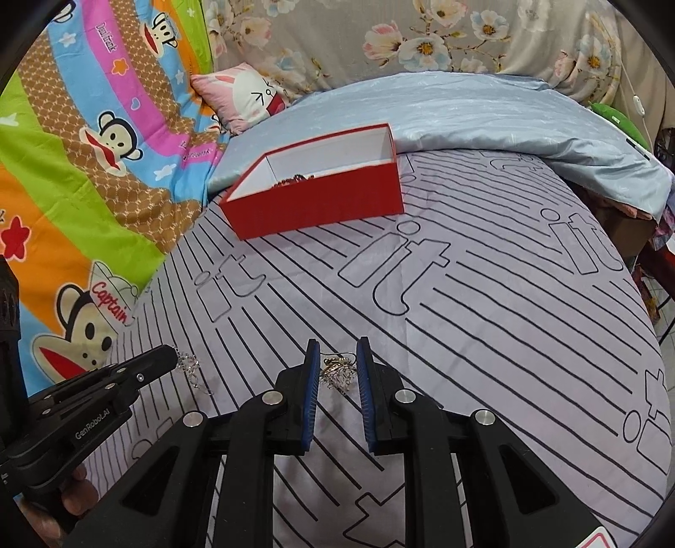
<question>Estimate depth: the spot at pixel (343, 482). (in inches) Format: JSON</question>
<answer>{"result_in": 5.1}</answer>
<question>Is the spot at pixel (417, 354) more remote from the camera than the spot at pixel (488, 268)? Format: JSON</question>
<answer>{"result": false}</answer>
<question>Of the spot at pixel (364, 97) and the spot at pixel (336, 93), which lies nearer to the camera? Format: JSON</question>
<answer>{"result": "spot at pixel (364, 97)"}</answer>
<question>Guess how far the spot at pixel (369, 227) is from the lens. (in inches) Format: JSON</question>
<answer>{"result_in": 11.3}</answer>
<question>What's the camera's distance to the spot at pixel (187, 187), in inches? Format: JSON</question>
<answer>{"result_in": 19.8}</answer>
